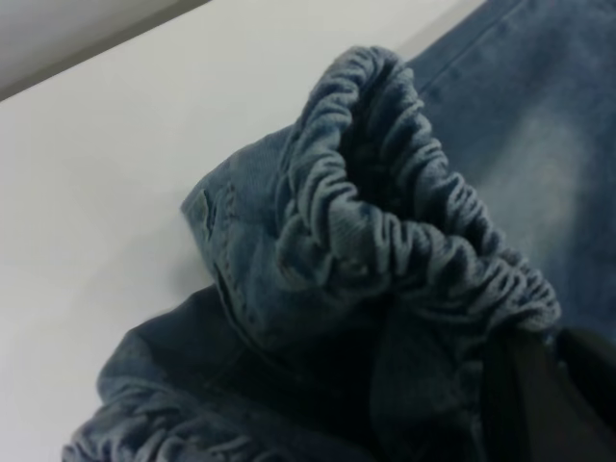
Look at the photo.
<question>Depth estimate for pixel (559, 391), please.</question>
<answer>0.101 meters.</answer>
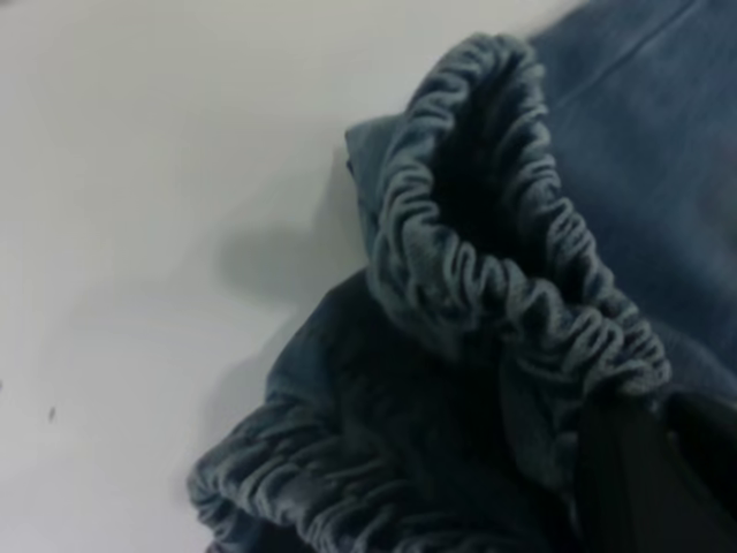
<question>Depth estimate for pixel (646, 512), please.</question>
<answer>0.090 meters.</answer>
